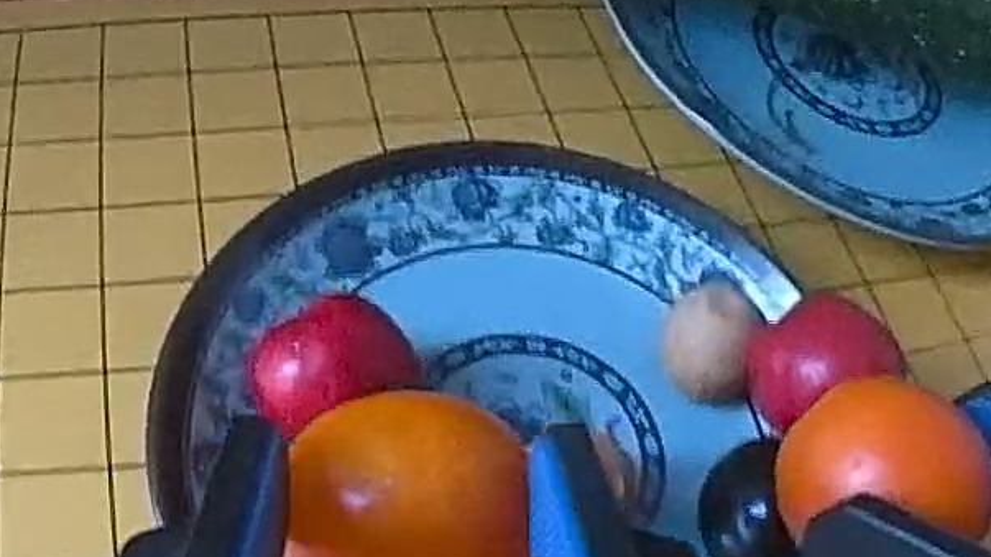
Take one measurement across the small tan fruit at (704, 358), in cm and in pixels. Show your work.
Actual size ≈ 2.6 cm
Edges: (694, 402), (723, 281)
Size in the image = sqrt((723 - 694)^2 + (402 - 281)^2) = 124 px
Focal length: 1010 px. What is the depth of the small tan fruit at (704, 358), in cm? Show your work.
Distance = focal length * actual size / size in the image = 1010 * 2.6 / 124 = 21.2 cm
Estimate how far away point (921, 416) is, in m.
0.124
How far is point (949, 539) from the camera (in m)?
0.103
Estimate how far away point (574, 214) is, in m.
0.235
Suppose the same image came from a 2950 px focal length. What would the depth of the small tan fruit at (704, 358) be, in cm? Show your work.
Distance = focal length * actual size / size in the image = 2950 * 2.6 / 124 = 61.9 cm
